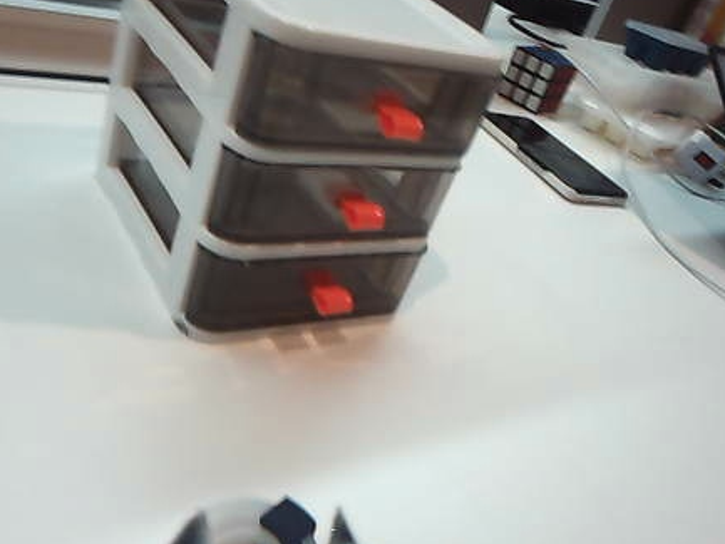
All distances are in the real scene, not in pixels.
**Question:** The spot at pixel column 32, row 260 and the spot at pixel column 618, row 153: distance? Round it. Tell me briefly.
**Answer:** Just about 66 cm.

**Question:** Range to the spot at pixel column 417, row 2? Round it. Tell me briefly.
**Answer:** About 39 cm.

**Question:** Where along the depth axis is the spot at pixel column 32, row 260, counting from the camera? Round it. Tell me briefly.
**Answer:** That's 37 cm.

**Question:** Which one is more distant from the lens: the spot at pixel column 414, row 256 or the spot at pixel column 618, row 153? Tell me briefly.
**Answer:** The spot at pixel column 618, row 153 is more distant.

**Question:** How far does the camera sit from the spot at pixel column 298, row 119? Round it. Tell me briefly.
**Answer:** It's about 31 cm away.

**Question:** Estimate the real-world distance between the spot at pixel column 414, row 256 and the spot at pixel column 226, row 288. Round it. Tell me briefly.
**Answer:** I get 11 cm.

